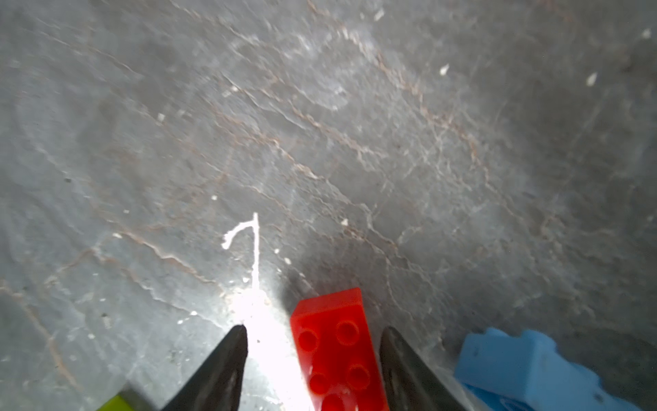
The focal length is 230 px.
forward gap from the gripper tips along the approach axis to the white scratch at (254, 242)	38 mm
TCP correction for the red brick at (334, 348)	right by 9 mm, down by 1 mm
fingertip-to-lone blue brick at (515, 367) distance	71 mm
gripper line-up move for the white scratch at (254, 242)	left by 30 mm, up by 17 mm
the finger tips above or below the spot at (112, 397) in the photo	above
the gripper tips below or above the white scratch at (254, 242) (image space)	below
